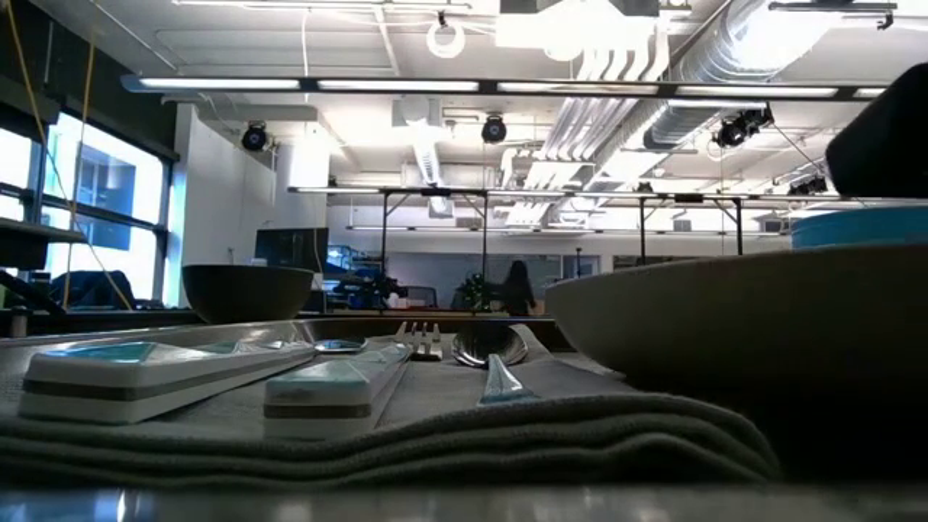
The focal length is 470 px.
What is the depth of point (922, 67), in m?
0.14
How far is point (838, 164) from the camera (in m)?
0.16
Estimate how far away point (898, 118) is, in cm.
13.6
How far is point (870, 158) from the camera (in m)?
0.15
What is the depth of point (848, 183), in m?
0.16
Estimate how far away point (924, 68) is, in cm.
13.9
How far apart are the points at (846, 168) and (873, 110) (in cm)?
1.9
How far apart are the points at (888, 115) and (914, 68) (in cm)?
1.6
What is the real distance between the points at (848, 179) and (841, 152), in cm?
1.0
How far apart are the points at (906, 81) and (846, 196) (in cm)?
4.0
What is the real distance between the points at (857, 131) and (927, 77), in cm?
2.0
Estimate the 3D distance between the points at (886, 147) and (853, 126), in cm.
1.8
